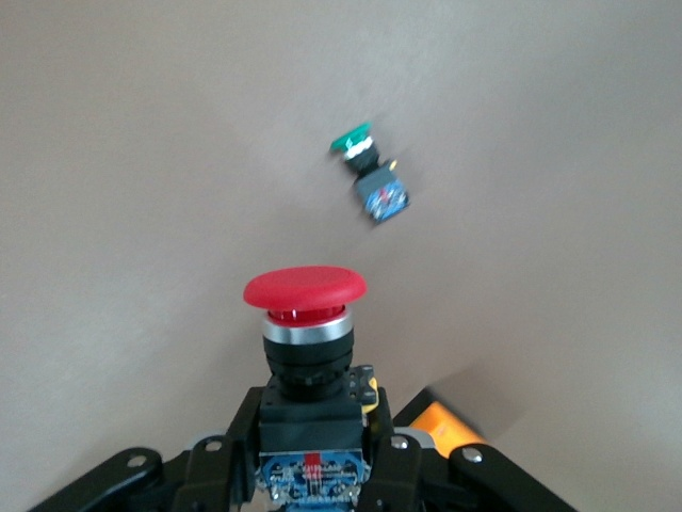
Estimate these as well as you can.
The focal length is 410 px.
**Question:** Say the depth of point [229, 310].
A: 39.3 cm
B: 19.5 cm
**Answer:** A

**Question:** Report the depth value at point [499, 93].
A: 56.8 cm
B: 35.3 cm
**Answer:** B

**Question:** From this vantage point, how far off is point [395, 453]?
A: 5.4 cm
B: 11.0 cm
**Answer:** B

**Question:** Give the depth of point [467, 371] relative to the camera.
A: 81.9 cm
B: 330.6 cm
C: 164.5 cm
D: 40.8 cm
**Answer:** D

**Question:** Please compute the straight-line distance between point [395, 453] and point [491, 113].
A: 32.4 cm
B: 52.3 cm
**Answer:** A

**Question:** What distance separates point [570, 61] from the camera?
A: 22.6 cm
B: 34.8 cm
C: 14.7 cm
D: 9.6 cm
**Answer:** B

